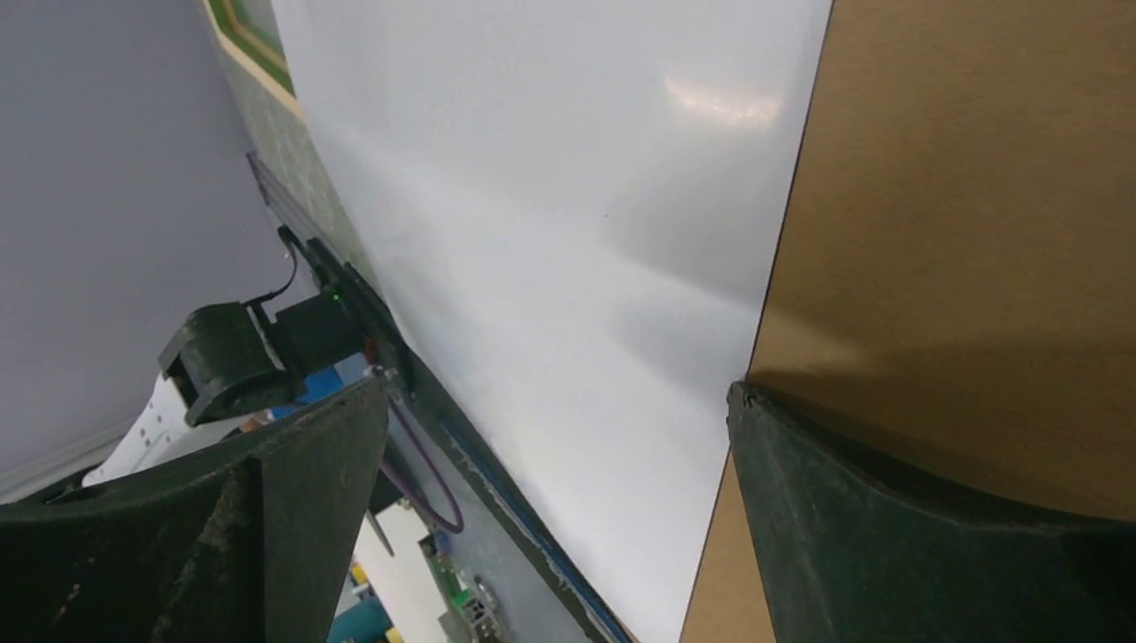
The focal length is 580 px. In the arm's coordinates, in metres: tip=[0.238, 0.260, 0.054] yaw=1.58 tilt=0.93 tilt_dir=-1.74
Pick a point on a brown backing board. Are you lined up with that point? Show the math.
Brown backing board: at (949, 331)
Where the gripper would land if it went straight down: (663, 331)
Offset right in the picture ≈ 0.062 m
Offset up in the picture ≈ 0.043 m
Picture right, in the arm's axes = (cos(yaw), sin(yaw)) = (cos(1.58), sin(1.58)) = (-0.009, 1.000)
Picture up, in the arm's axes = (-sin(yaw), cos(yaw)) = (-1.000, -0.009)
Move = offset right × picture right + offset up × picture up = 0.062 × (-0.009, 1.000) + 0.043 × (-1.000, -0.009) = (-0.044, 0.062) m
New position = tip + move = (0.238, 0.260) + (-0.044, 0.062) = (0.194, 0.322) m
Length of the move = √((-0.044)² + 0.062²) = 0.076 m
Lined up (within 0.02 m)? 0.076 ≥ 0.02, so no
